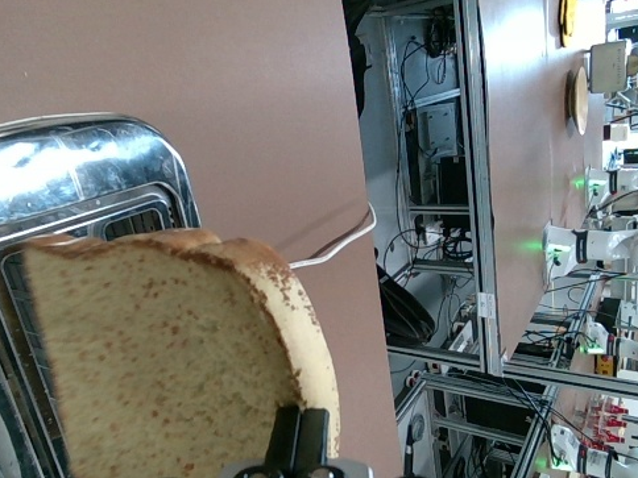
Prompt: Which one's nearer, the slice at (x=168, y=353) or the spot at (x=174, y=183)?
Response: the slice at (x=168, y=353)

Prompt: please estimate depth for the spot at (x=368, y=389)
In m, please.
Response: 0.857m

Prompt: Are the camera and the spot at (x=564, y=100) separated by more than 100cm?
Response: yes

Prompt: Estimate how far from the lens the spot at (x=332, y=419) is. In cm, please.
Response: 15.9cm

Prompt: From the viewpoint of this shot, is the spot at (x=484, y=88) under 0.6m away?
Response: no

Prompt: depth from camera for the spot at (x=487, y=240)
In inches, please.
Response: 56.1in

